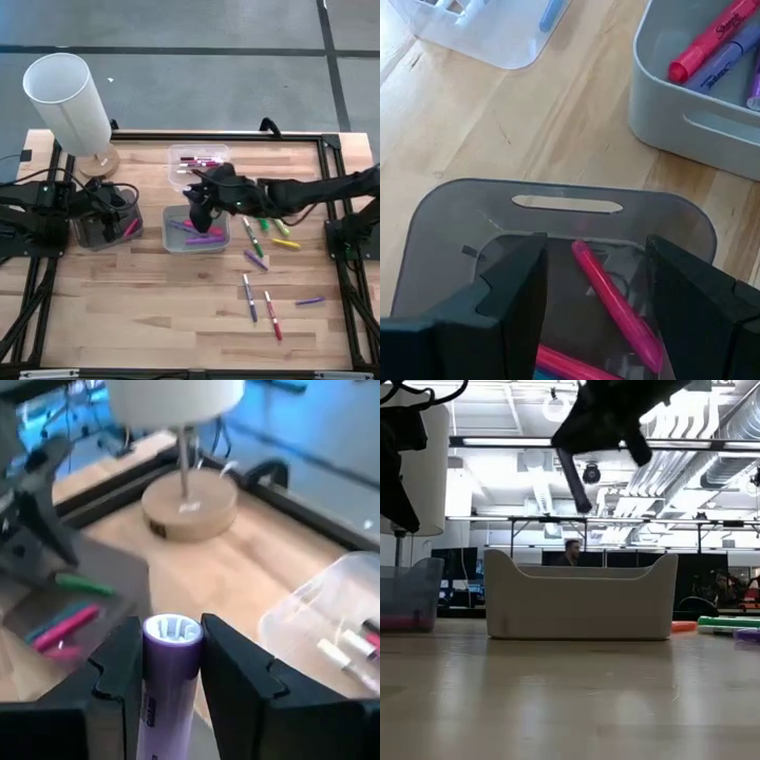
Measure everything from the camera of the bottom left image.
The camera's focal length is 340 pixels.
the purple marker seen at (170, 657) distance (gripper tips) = 2.0 centimeters.
